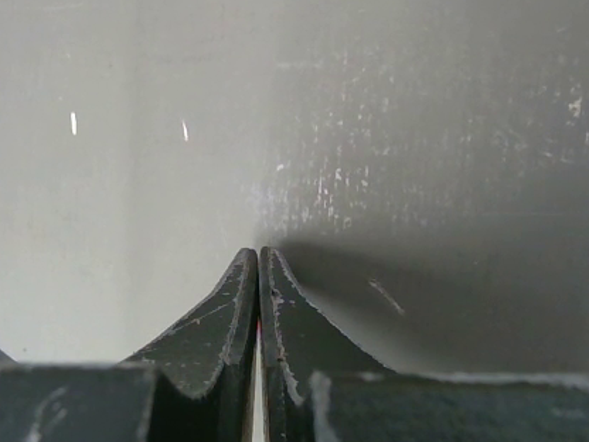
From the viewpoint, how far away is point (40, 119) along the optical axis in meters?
0.216

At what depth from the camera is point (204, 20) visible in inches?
6.06

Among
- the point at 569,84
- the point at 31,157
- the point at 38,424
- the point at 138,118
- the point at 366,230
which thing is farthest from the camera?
the point at 31,157

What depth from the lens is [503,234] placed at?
0.372 feet

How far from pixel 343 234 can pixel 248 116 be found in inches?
1.65

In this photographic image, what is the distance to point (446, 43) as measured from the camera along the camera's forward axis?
114 mm

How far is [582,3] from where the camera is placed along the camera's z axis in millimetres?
98

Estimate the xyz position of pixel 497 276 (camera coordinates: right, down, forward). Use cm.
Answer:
(4.1, 1.1, 11.6)

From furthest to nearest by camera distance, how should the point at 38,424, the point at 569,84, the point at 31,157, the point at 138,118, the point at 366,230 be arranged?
the point at 31,157
the point at 138,118
the point at 366,230
the point at 569,84
the point at 38,424

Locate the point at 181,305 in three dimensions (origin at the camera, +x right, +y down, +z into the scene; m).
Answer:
(-0.036, 0.027, 0.179)

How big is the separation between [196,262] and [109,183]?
0.048 meters

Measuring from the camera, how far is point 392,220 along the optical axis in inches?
5.04

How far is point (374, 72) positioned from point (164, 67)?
73 mm

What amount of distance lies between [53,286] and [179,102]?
0.363 feet

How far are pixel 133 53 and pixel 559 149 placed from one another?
13.1cm

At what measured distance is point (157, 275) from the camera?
18.4 cm

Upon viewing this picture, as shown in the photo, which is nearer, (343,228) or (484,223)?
(484,223)

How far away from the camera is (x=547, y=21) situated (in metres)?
0.102

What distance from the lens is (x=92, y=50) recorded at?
188 mm

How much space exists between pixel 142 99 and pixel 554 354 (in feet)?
0.444

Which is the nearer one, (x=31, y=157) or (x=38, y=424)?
(x=38, y=424)

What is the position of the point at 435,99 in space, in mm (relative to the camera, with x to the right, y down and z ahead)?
(30, -26, 117)
